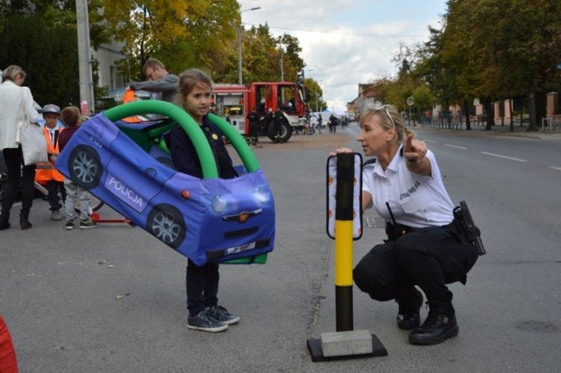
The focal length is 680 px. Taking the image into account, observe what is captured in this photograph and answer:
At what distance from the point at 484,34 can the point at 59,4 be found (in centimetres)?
2373

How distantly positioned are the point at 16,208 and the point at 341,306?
25.7 feet

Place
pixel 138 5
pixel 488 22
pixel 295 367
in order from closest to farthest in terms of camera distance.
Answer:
pixel 295 367 < pixel 138 5 < pixel 488 22

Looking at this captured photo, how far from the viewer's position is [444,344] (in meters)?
4.02

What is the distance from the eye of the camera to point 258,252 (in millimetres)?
4156

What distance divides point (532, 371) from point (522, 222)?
5.06m

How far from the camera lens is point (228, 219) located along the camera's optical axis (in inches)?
155

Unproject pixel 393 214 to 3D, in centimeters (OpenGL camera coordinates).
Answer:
(69, -17, -412)

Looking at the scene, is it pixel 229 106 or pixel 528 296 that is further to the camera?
pixel 229 106

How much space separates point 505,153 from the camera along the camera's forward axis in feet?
68.5

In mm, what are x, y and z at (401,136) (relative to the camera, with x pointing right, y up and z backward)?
(711, 297, -3994)

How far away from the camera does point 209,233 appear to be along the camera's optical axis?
12.8 ft

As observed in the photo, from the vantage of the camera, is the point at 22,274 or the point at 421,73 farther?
the point at 421,73

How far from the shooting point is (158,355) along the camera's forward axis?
3.90 m

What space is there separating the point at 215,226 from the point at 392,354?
4.10ft

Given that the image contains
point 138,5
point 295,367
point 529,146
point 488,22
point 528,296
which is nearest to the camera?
point 295,367

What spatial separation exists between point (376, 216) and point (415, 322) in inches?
197

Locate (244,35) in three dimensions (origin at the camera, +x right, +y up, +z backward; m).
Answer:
(-3.47, 14.80, -66.25)

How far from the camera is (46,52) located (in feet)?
76.6

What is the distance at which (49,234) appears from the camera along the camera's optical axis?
8.01 metres

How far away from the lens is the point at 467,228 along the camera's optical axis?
3986 mm

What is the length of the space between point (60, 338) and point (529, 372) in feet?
9.06

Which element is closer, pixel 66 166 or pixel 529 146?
pixel 66 166
